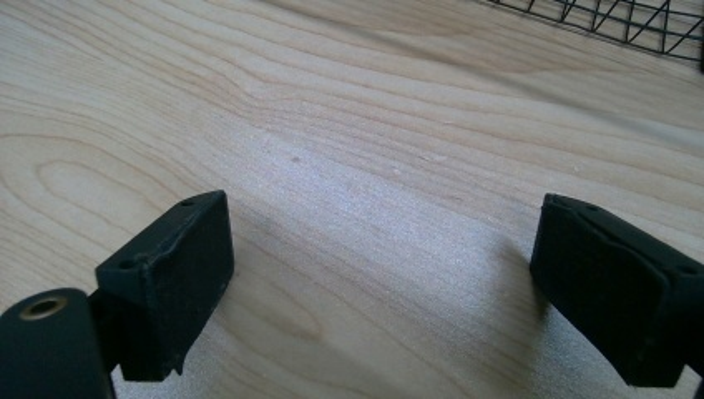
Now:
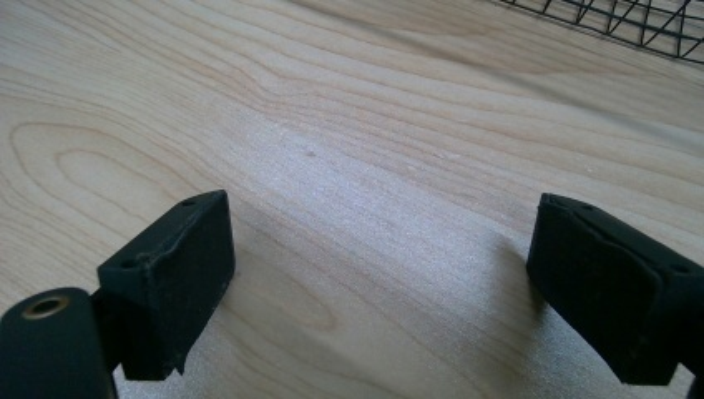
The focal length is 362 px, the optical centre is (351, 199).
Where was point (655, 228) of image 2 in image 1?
[641, 226]
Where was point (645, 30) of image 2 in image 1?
[629, 27]
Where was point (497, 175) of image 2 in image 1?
[483, 176]
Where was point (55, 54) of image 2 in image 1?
[34, 63]
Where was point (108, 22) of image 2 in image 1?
[89, 29]
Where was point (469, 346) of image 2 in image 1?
[457, 351]
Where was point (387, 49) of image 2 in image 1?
[372, 50]
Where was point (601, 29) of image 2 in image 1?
[586, 25]
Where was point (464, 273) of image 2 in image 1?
[451, 277]
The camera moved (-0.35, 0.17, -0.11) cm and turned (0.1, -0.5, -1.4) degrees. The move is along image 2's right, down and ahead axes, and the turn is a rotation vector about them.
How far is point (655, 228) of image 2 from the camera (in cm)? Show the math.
Match in image 1: (641, 226)
Lens distortion: small
With the camera's turn undone = (641, 226) rotated by (-0.1, 0.5, 1.4) degrees = (646, 234)
Shift in x = 646 - 655 = -9 px, too small to triangulate
Depth by eye ≈ 10.6 cm
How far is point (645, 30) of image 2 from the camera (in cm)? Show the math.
Match in image 1: (629, 27)
Lens distortion: small
With the camera's turn undone = (629, 27) rotated by (-0.1, 0.5, 1.4) degrees = (638, 34)
Shift in x = 638 - 645 = -7 px, too small to triangulate
Depth by eye ≈ 14.4 cm
